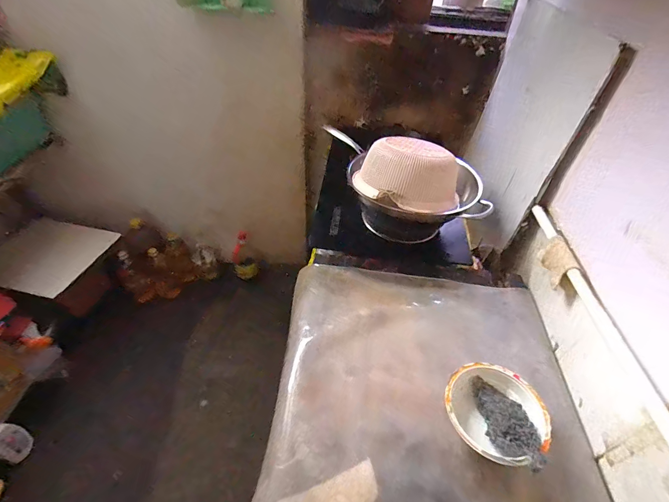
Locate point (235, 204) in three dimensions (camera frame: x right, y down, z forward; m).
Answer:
(-0.480, -0.223, 1.711)

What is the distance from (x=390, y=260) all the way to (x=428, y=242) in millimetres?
121

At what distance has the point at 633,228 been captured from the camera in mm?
554

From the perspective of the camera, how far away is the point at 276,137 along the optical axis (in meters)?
1.601

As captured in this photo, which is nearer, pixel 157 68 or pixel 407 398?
pixel 407 398

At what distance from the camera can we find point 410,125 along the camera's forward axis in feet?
4.930

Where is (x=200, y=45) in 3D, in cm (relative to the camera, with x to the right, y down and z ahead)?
(-42.9, -65.8, 113.7)

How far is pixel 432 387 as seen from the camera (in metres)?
0.635

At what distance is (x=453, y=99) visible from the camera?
141.0 centimetres

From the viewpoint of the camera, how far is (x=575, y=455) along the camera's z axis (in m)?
0.549

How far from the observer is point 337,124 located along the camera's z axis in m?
1.531

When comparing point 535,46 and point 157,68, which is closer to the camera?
point 535,46

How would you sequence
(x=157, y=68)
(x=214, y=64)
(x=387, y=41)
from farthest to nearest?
(x=387, y=41)
(x=214, y=64)
(x=157, y=68)

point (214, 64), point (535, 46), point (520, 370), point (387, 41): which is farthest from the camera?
point (387, 41)

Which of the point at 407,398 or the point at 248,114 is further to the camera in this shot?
the point at 248,114

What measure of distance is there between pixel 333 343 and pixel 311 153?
1106 mm

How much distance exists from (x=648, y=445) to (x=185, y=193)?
162.1cm

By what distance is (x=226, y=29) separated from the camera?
3.797 feet

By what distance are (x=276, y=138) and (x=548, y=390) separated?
1400mm

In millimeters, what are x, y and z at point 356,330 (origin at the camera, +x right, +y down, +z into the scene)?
(46, 162, 716)

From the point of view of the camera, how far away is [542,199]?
30.87 inches

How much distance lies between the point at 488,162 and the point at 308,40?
2.608 feet

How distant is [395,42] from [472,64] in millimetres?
302
